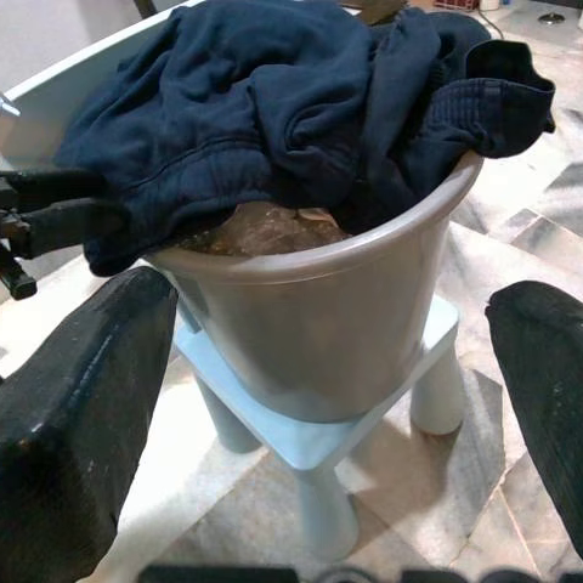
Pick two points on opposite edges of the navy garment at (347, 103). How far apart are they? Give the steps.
Real span: about 36.6 cm
Edge pixels: (57, 155), (532, 71)
Span in pixels = sqrt((532 - 57)^2 + (155 - 71)^2) = 482 px
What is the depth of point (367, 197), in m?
0.349
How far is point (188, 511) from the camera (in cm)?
80.8
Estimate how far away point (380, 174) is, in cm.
33.9
